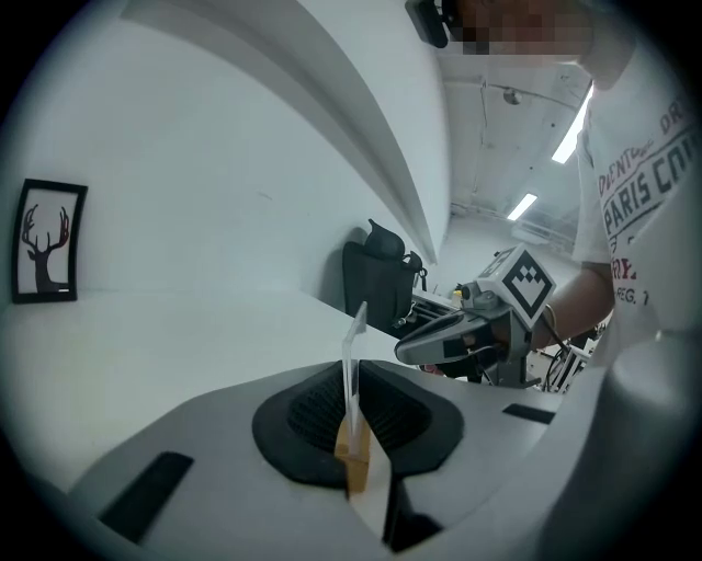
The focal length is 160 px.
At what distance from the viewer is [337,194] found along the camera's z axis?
609mm

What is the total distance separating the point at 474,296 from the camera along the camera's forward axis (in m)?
0.175

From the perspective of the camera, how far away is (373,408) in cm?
8.4

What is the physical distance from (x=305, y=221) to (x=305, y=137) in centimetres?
27.3

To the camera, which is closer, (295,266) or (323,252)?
(295,266)

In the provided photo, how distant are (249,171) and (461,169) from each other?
3249 millimetres

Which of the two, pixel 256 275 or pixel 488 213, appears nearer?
pixel 256 275

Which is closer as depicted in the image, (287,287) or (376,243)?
(287,287)

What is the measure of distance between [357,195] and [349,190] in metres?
0.067

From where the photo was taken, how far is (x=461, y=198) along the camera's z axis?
9.852 ft

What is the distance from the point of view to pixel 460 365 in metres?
0.169

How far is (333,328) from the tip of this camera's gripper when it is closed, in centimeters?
29.4

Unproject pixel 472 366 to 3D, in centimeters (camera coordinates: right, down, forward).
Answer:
(14.9, 10.6, 16.4)

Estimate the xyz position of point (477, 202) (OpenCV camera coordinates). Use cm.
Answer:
(270.1, -169.1, 284.8)

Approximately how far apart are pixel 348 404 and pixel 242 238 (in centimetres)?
44.2

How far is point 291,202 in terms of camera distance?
462 mm

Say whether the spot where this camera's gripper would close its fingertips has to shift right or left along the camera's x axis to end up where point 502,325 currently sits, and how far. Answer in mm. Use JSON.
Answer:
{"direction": "right", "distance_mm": 143}

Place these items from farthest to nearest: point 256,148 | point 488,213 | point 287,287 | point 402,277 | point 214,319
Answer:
point 488,213, point 402,277, point 287,287, point 256,148, point 214,319

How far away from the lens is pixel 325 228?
0.619 m

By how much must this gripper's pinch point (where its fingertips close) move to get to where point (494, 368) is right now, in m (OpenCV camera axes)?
(0.152, 0.046, 0.029)

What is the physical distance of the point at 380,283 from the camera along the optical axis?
3.035ft

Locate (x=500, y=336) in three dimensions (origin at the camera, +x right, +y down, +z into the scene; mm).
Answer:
(154, 58, 132)

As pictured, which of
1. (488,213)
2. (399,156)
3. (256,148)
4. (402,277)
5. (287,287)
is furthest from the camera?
(488,213)

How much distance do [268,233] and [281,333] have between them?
0.292 meters

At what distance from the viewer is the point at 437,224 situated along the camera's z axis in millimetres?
1994

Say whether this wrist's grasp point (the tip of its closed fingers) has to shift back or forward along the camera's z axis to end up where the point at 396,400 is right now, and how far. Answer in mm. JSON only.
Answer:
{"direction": "back", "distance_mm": 40}

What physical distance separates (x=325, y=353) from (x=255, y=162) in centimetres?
47.4
